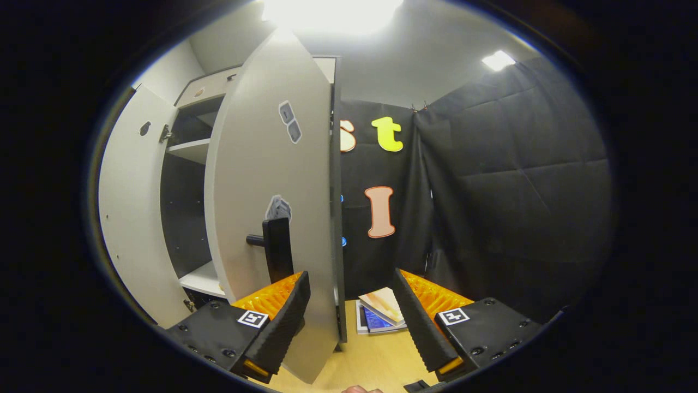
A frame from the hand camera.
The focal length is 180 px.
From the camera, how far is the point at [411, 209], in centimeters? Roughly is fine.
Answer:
Around 95 cm.
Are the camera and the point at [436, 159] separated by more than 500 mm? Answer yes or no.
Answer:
yes
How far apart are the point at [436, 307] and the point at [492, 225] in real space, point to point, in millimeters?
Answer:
Best guess: 702 mm.
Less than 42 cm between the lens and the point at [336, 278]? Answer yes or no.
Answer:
yes
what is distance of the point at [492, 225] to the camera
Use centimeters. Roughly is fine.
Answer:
It's roughly 53 cm from the lens.
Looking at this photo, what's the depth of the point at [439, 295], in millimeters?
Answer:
Somewhere near 90 mm.
